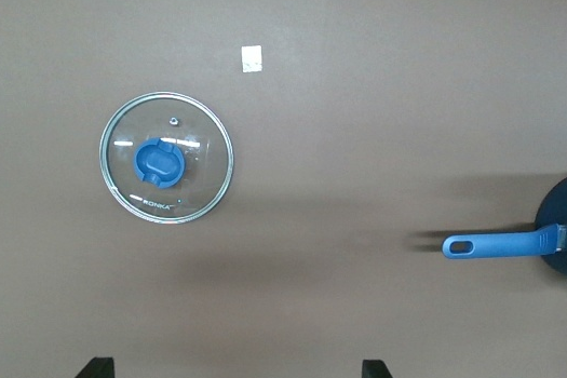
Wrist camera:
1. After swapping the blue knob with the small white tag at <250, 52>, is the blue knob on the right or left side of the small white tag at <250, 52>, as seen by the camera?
Right.
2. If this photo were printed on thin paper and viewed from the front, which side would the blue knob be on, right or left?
Left.
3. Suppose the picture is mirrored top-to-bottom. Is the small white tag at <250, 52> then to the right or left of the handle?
Left.
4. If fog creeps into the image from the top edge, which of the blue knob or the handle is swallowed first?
The blue knob.
